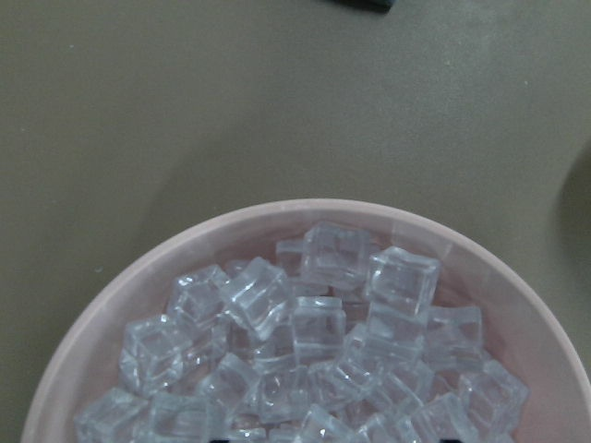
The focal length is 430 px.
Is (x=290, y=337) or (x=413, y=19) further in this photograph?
(x=413, y=19)

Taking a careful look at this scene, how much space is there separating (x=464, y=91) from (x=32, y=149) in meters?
0.25

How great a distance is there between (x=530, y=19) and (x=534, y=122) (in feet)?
0.20

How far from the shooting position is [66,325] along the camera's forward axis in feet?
0.78

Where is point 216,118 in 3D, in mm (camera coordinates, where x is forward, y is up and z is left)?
(241, 57, 45)

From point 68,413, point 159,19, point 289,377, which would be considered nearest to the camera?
point 68,413

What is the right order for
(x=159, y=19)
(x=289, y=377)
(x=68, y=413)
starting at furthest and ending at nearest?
(x=159, y=19) > (x=289, y=377) > (x=68, y=413)

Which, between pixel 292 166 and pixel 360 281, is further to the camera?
pixel 292 166

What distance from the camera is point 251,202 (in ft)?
0.79

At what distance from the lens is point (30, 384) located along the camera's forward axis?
238 mm

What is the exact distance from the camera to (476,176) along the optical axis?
24.6cm

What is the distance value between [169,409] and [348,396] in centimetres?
7.4

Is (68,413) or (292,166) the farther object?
(292,166)

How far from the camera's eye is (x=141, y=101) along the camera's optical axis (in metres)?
0.24

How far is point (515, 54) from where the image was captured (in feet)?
0.81

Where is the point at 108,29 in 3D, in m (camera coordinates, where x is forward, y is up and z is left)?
(0.238, 0.107, 0.105)

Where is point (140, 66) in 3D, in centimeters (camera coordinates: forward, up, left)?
(23.9, 8.6, 8.7)

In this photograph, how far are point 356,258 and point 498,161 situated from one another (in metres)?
0.12

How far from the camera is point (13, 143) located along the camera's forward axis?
0.24 metres

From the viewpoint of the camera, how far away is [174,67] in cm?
24.0

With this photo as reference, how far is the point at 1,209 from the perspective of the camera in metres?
0.24

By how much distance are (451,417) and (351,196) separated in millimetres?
121

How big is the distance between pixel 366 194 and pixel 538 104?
0.11 metres
